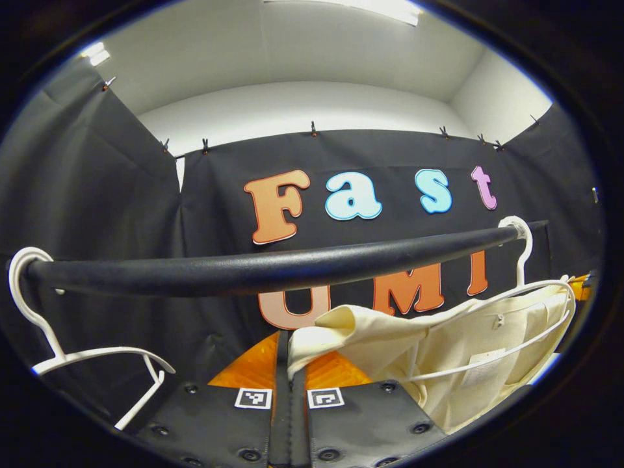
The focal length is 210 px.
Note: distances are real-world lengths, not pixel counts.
(1) How far off is the spot at pixel <345, 108> from the spot at pixel <363, 160>?
Solution: 20.1 inches
(2) dist the spot at pixel <312, 90> to the spot at pixel <145, 197>?
Solution: 51.2 inches
(3) By how much does the camera's distance to the spot at pixel <319, 103> exceed its distance to the spot at pixel <359, 233>?
Solution: 11.3 inches
